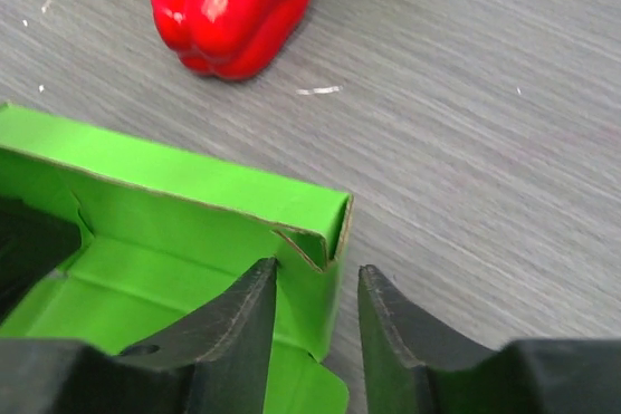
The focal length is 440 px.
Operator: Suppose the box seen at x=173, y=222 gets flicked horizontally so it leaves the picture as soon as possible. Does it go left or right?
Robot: left
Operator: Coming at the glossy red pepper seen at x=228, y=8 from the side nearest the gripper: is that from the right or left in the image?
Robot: right
